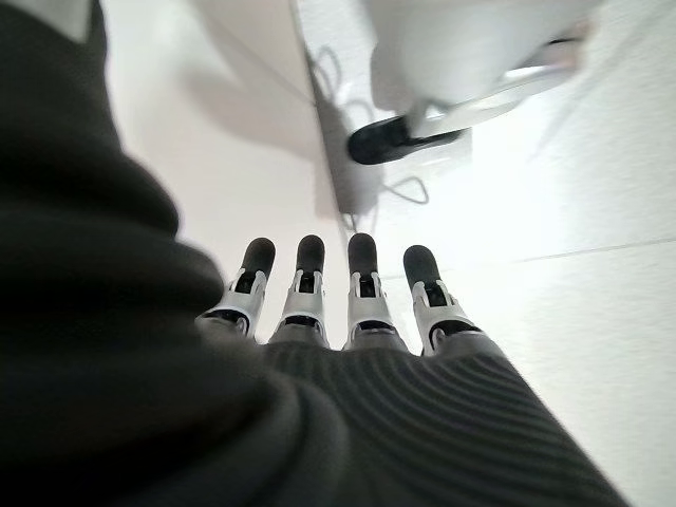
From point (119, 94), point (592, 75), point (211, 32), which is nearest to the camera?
point (119, 94)

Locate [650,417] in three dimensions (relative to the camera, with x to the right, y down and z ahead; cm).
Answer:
(49.9, 23.9, 44.5)

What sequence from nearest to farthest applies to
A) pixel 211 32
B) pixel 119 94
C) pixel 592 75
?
pixel 119 94, pixel 211 32, pixel 592 75

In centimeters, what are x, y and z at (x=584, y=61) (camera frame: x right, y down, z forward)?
(37.5, -26.7, 42.3)

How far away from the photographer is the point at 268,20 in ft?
1.248

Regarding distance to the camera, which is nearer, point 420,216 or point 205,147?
point 205,147

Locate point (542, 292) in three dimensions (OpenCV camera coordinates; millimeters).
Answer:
(351, 55, 477)

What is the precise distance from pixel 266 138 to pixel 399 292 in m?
0.352

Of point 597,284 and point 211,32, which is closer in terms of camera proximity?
point 211,32

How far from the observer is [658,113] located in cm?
40.2

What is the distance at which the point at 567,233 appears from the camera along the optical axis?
455 mm

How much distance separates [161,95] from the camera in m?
0.200

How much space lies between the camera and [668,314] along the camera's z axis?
1.380 feet

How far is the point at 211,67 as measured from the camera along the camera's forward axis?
25.4 centimetres

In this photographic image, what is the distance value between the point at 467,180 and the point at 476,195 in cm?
2.9

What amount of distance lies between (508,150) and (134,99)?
1.619ft

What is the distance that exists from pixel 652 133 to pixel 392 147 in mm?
340

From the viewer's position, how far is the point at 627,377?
0.449m

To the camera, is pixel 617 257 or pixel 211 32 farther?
pixel 617 257

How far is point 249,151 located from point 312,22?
0.342m

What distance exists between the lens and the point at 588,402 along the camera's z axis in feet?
1.564

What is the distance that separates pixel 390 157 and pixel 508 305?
30.0 centimetres

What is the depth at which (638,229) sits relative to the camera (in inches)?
16.76
